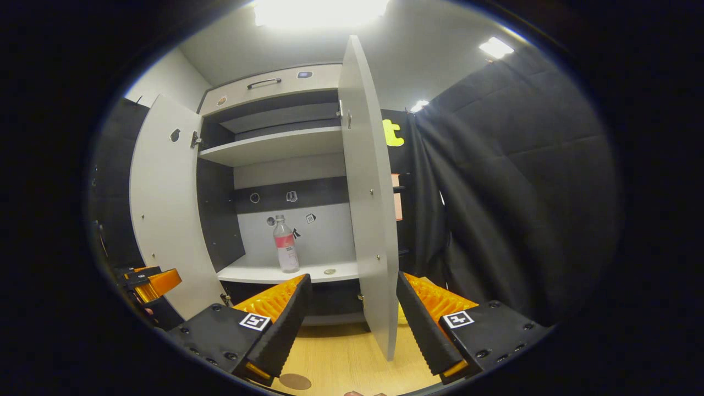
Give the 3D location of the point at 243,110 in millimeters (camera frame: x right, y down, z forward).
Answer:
(-362, -346, 421)

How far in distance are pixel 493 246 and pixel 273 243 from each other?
100.7 cm

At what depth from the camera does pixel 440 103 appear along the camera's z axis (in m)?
0.886

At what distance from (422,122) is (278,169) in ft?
3.630

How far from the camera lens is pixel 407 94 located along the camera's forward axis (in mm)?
1331

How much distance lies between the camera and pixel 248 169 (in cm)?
62.0

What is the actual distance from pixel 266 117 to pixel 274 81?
0.176 m

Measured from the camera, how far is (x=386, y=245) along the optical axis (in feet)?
0.646

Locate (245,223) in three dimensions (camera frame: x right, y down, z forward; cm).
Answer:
(-43.9, 9.6, 62.0)

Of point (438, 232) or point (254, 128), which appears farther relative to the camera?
point (438, 232)

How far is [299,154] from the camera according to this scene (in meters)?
0.613

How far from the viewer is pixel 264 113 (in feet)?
1.603

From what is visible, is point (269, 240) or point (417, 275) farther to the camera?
point (417, 275)

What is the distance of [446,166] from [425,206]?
0.325 m

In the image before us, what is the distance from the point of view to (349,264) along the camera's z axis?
0.550 m

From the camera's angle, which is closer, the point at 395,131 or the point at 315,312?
the point at 315,312

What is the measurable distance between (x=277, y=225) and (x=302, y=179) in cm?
24.7

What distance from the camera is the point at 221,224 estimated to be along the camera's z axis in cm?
49.8

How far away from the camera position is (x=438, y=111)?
3.057 feet

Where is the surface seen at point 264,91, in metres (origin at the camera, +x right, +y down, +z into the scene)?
(-0.270, -0.384, 0.383)

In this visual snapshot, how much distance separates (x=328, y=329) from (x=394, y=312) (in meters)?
0.528

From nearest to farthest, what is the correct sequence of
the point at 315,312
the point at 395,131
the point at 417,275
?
1. the point at 315,312
2. the point at 417,275
3. the point at 395,131

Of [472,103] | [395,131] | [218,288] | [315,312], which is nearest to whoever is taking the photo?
[218,288]
